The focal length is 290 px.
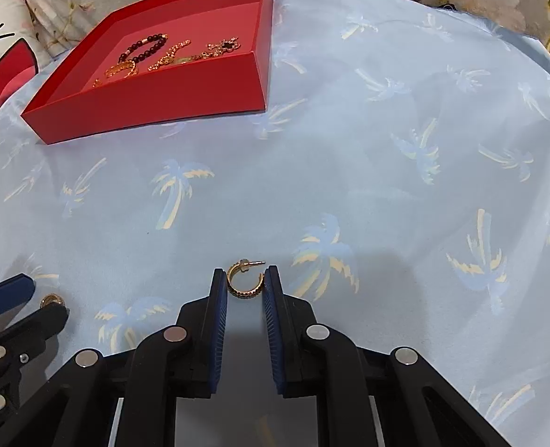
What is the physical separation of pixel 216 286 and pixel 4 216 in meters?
0.227

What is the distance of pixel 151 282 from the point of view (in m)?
0.134

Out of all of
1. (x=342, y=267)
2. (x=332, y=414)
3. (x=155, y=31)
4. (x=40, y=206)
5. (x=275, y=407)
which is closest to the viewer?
(x=332, y=414)

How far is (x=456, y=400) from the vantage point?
0.048 m

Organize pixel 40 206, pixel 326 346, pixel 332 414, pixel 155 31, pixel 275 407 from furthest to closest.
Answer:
1. pixel 155 31
2. pixel 40 206
3. pixel 275 407
4. pixel 326 346
5. pixel 332 414

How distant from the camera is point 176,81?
0.174m

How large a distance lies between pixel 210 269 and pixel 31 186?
20.3 cm

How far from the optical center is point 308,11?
0.259 metres

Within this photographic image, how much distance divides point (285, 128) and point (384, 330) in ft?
0.464

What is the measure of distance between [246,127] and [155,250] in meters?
0.107

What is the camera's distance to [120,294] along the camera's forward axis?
0.131 metres

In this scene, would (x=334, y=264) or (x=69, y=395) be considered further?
(x=334, y=264)

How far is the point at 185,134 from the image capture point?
20.0 cm

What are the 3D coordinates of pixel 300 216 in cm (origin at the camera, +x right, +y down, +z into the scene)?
(1.3, -0.3, 15.0)

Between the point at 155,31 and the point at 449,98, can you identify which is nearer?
the point at 449,98

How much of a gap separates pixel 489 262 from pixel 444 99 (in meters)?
0.135

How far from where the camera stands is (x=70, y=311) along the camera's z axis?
4.90 inches

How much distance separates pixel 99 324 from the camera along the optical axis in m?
0.121

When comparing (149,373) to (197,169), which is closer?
(149,373)

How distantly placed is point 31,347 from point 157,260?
8.3cm

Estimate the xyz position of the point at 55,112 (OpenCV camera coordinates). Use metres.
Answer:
(-0.194, -0.098, 0.189)

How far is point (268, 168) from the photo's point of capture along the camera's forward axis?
0.562 ft

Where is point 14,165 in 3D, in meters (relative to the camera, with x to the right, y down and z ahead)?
(-0.283, -0.060, 0.217)
